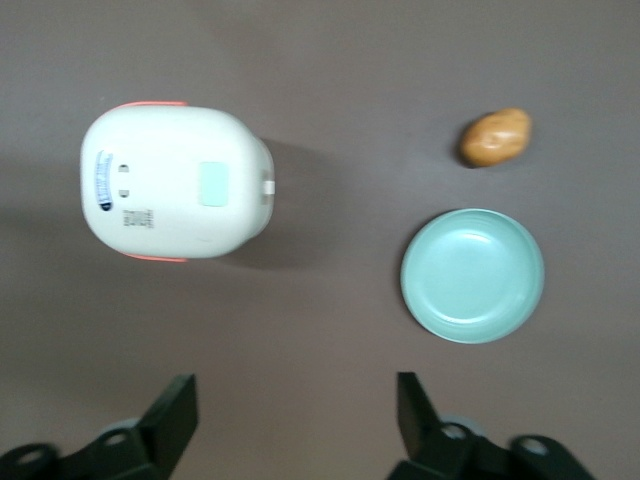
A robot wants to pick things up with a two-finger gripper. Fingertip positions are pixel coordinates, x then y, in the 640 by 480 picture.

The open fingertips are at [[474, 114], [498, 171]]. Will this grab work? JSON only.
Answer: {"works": true}

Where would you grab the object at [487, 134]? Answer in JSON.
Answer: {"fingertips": [[481, 111], [506, 167]]}

